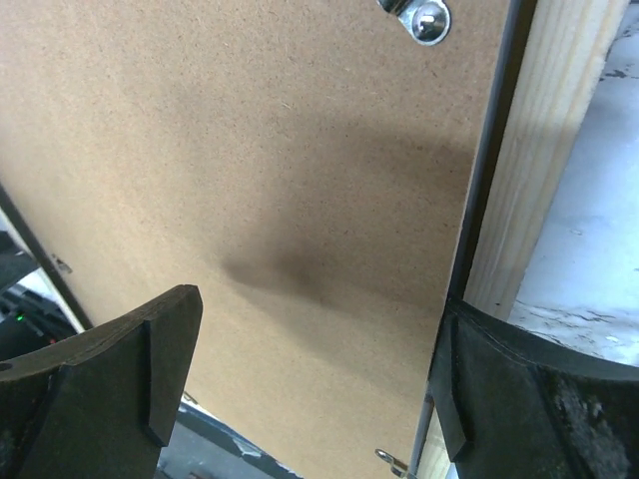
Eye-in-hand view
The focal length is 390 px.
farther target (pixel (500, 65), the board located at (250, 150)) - the board located at (250, 150)
